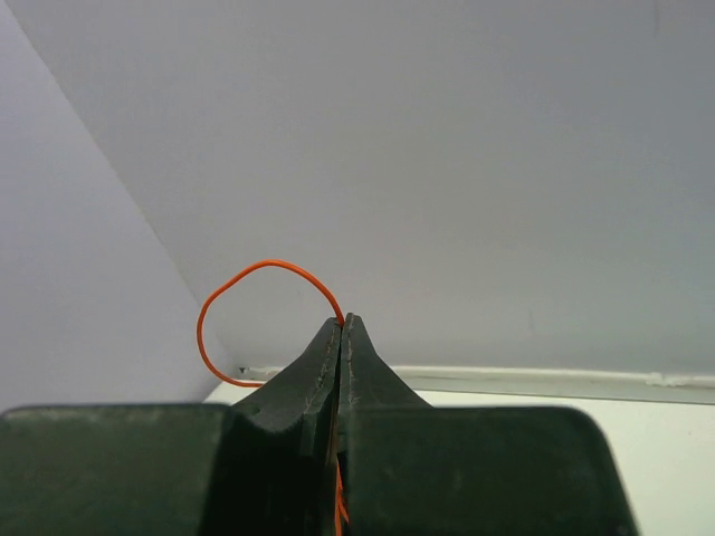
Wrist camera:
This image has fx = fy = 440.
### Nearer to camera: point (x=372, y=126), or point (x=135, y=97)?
Point (x=372, y=126).

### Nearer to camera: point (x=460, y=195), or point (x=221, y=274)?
Point (x=460, y=195).

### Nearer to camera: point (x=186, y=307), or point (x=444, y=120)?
Point (x=444, y=120).

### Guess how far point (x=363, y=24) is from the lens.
39 centimetres.

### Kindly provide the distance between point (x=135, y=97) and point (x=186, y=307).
31 centimetres.

